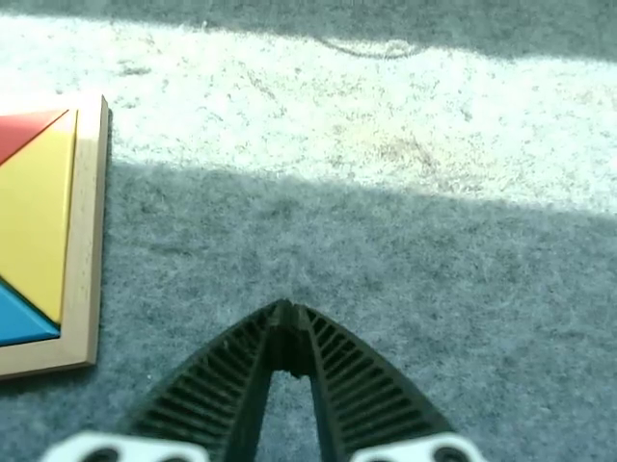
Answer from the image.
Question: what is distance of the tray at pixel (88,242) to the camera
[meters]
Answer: 0.17m, roughly.

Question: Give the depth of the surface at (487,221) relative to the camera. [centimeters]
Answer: 19cm from the camera.

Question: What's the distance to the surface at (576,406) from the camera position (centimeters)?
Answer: I'd estimate 15cm.

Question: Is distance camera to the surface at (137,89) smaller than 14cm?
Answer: Nope

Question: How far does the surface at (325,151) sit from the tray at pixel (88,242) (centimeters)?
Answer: ~10cm

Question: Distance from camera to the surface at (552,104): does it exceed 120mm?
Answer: Yep

